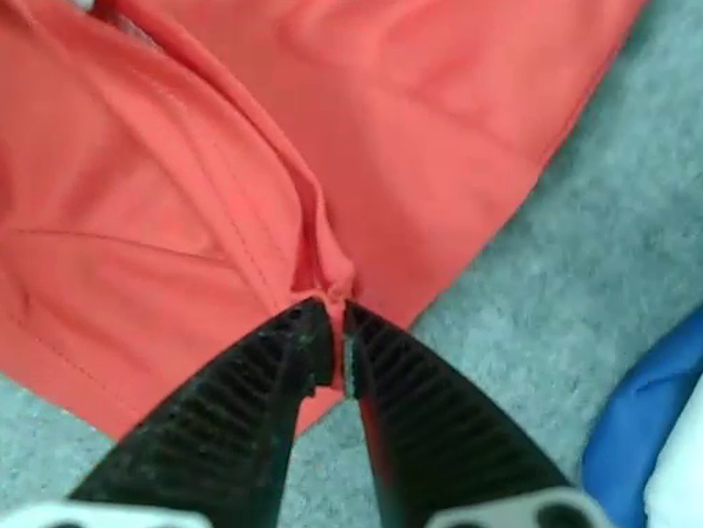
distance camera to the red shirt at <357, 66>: 185 millimetres
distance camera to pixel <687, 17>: 188 millimetres
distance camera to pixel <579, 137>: 199 millimetres
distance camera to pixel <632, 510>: 209 millimetres
